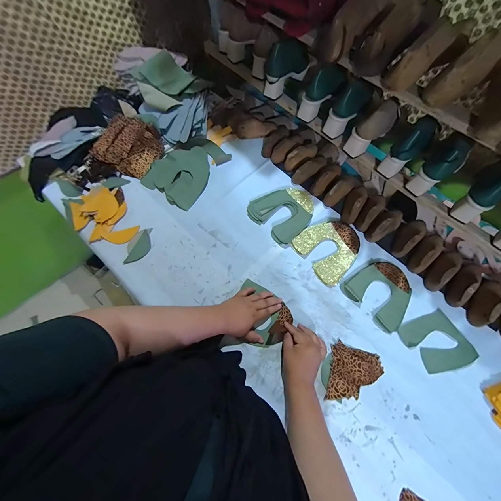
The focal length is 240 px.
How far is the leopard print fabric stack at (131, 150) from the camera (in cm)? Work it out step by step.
Edges: (105, 129), (161, 157)
Actual span ≈ 20.1 cm
Span in pixels = √((161 − 105)² + (157 − 129)²) = 63 px
Depth = focal length × actual span / span in pixels = 240 × 20.1 / 63 = 76.6 cm
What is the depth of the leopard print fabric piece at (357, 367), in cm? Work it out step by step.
Edges: (339, 340), (339, 401)
Actual span ≈ 13.9 cm
Span in pixels = 401 − 340 = 61 px
Depth = focal length × actual span / span in pixels = 240 × 13.9 / 61 = 54.7 cm
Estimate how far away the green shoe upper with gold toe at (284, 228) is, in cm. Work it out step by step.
Edges: (311, 197), (271, 237)
Actual span ≈ 16.5 cm
Span in pixels = √((311 − 271)² + (237 − 197)²) = 57 px
Depth = focal length × actual span / span in pixels = 240 × 16.5 / 57 = 69.5 cm
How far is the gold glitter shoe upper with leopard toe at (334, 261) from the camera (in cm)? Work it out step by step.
Edges: (306, 228), (345, 273)
Actual span ≈ 16.5 cm
Span in pixels = √((345 − 306)² + (273 − 228)²) = 60 px
Depth = focal length × actual span / span in pixels = 240 × 16.5 / 60 = 66.0 cm
